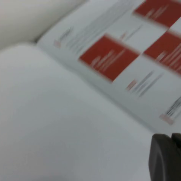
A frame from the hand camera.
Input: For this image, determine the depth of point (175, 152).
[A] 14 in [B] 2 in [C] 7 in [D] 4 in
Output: D
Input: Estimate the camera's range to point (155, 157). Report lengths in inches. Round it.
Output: 4 in
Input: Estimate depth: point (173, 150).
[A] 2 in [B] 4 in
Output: B
